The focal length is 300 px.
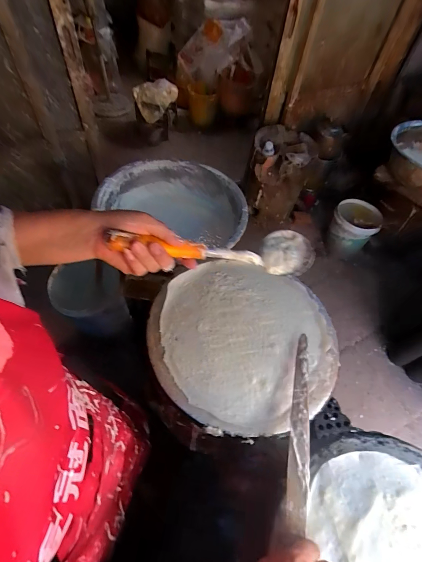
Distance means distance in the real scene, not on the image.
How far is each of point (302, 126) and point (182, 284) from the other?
2002 millimetres

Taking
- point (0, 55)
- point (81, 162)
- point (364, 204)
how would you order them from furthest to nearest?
point (364, 204), point (81, 162), point (0, 55)

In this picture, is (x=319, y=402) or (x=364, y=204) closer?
(x=319, y=402)

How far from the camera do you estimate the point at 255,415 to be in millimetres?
504

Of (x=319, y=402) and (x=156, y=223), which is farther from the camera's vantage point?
(x=319, y=402)

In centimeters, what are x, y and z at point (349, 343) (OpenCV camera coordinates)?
(72.9, 32.9, 155.7)

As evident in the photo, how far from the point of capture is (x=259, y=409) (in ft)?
1.668

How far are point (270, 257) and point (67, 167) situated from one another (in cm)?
130.2

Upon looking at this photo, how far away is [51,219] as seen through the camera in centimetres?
36.4

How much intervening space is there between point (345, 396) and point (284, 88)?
2.009 meters

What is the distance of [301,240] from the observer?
0.566m

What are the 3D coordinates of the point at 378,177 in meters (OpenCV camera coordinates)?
(0.964, -0.597, 1.713)

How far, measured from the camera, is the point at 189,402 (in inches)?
19.86

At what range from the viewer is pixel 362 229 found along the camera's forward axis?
5.471 ft

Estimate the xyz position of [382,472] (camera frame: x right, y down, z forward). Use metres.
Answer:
(0.267, 0.298, 0.461)

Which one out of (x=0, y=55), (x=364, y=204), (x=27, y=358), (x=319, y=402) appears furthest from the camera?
(x=364, y=204)

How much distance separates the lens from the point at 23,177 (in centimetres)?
137.1

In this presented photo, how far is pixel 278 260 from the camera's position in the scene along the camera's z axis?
0.550 meters

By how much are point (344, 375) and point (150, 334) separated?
1.242 meters

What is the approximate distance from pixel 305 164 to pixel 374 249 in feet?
2.492

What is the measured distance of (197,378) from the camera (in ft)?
1.714

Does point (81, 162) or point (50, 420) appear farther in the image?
point (81, 162)

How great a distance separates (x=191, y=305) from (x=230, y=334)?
100mm
